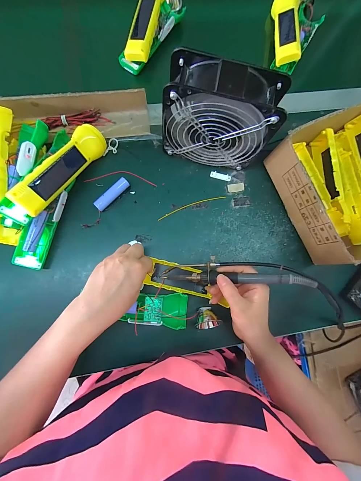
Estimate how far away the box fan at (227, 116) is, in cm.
32.2
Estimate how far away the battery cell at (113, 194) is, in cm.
36.3
